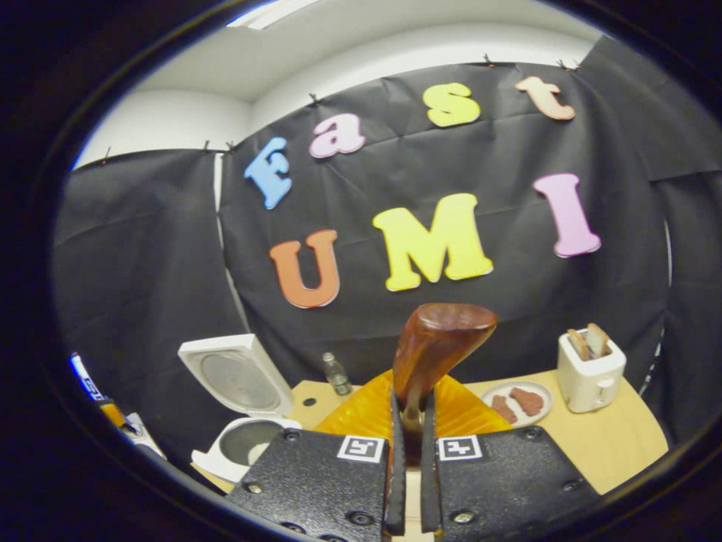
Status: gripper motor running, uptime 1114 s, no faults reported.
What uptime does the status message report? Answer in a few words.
1114 s

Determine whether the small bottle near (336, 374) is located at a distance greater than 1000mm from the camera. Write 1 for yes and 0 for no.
0

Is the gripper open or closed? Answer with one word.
Closed

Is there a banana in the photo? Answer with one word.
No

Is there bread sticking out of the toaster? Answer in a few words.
Yes, there is bread.

